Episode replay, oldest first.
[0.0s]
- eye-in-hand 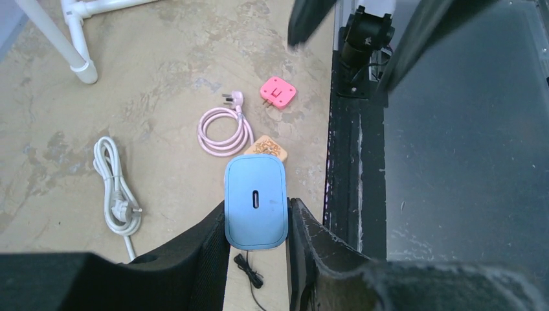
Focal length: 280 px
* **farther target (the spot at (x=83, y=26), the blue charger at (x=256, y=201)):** the spot at (x=83, y=26)
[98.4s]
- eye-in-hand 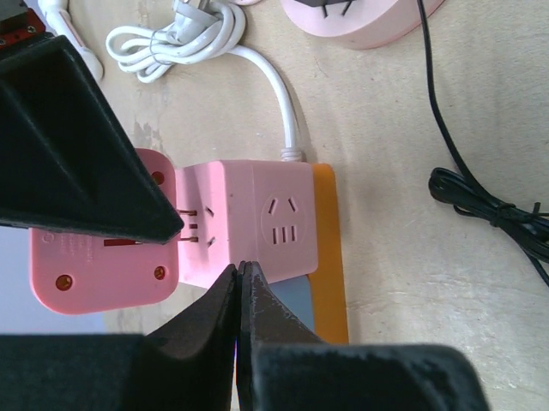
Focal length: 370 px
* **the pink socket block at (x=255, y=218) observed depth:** 167 millimeters
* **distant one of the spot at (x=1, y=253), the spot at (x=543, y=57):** the spot at (x=1, y=253)
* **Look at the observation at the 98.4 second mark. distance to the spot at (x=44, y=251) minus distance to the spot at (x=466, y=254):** -45 millimeters
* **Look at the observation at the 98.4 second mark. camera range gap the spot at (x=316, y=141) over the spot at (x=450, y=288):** 53 millimeters
